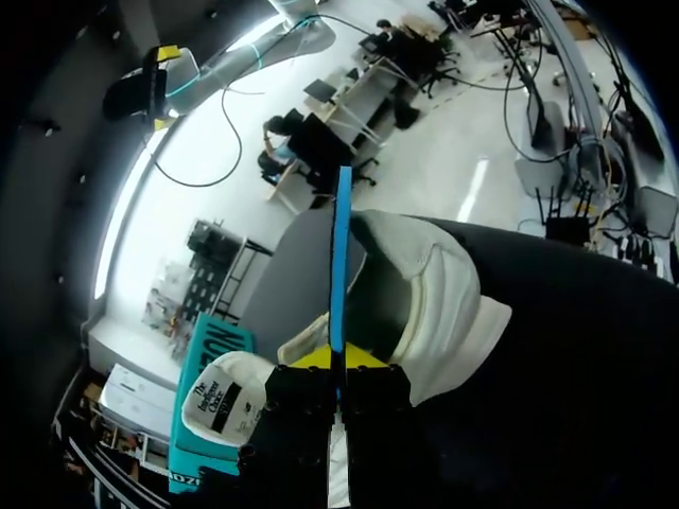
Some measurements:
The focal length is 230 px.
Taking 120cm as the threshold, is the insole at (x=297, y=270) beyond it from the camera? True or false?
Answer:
false
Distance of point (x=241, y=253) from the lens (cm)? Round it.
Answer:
roughly 228cm
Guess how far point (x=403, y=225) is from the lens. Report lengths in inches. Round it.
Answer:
roughly 5in
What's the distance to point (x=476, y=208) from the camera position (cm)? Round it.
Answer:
roughly 104cm
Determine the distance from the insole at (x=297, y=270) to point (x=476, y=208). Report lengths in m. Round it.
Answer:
roughly 1.05m
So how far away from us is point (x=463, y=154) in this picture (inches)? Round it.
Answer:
roughly 51in
